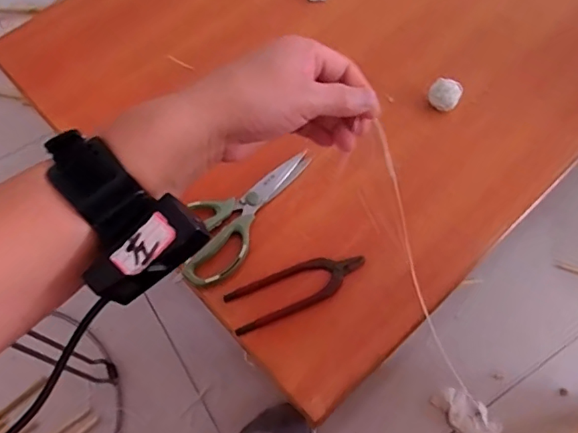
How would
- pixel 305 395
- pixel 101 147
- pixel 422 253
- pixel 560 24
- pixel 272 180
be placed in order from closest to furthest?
pixel 101 147
pixel 305 395
pixel 422 253
pixel 272 180
pixel 560 24

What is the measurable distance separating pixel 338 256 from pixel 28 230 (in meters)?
0.356

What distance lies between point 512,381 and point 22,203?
0.683m

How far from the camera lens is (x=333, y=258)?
575 mm

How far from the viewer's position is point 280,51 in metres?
0.329

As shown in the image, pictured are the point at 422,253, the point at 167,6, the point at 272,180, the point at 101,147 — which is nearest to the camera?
the point at 101,147

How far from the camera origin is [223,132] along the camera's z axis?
1.027 feet

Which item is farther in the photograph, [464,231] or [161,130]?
[464,231]

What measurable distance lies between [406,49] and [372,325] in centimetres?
39.1

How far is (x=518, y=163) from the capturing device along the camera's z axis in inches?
24.14

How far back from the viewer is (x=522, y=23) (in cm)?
72.3

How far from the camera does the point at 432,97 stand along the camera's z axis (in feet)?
2.097

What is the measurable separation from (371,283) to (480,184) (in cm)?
18.2

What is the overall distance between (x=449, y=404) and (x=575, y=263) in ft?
1.056

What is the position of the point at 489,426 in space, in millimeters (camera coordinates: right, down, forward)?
(269, 282, 689)

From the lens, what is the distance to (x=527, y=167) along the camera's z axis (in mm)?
608

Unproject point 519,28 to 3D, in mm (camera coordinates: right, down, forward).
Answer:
(322, -261, 716)

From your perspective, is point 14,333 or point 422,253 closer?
point 14,333

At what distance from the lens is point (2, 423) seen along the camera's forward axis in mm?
739

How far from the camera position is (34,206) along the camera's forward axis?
28.2cm

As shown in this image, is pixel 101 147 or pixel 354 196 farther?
pixel 354 196

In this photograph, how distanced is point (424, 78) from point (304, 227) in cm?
26.5

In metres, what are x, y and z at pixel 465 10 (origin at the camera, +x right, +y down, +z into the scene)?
(0.255, -0.298, 0.744)
